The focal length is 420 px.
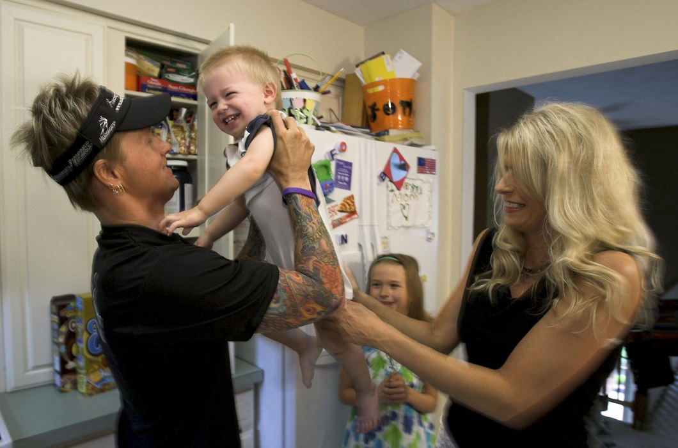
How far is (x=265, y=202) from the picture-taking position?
928mm

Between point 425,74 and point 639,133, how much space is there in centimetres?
111

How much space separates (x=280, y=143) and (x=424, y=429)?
2.71 feet

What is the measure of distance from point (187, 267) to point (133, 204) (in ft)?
0.63

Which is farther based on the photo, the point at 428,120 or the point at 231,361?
the point at 428,120

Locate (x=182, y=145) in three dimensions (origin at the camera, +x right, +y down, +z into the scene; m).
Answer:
(-0.69, -0.35, 1.87)

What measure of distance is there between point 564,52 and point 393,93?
2.87 feet

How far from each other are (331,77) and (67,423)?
6.48 feet

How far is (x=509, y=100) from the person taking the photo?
2.64 m

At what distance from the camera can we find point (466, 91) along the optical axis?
100 inches

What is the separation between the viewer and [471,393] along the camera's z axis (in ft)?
2.54

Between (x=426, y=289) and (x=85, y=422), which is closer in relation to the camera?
(x=85, y=422)

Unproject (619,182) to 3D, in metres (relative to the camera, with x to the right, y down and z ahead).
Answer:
(0.51, -0.07, 0.77)

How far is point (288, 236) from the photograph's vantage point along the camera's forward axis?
906mm

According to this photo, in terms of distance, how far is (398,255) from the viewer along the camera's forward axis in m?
1.80

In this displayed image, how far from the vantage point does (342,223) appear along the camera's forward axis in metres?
1.80

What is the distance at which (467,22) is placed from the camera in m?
2.49

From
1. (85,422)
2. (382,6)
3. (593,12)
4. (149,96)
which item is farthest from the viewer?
(382,6)

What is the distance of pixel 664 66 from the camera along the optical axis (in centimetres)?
196

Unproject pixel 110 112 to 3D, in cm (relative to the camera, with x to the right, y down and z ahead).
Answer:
(-40, -20, 74)

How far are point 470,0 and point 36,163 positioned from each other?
231cm

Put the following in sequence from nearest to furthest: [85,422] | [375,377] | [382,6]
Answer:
1. [375,377]
2. [85,422]
3. [382,6]

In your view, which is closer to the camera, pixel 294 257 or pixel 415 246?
pixel 294 257
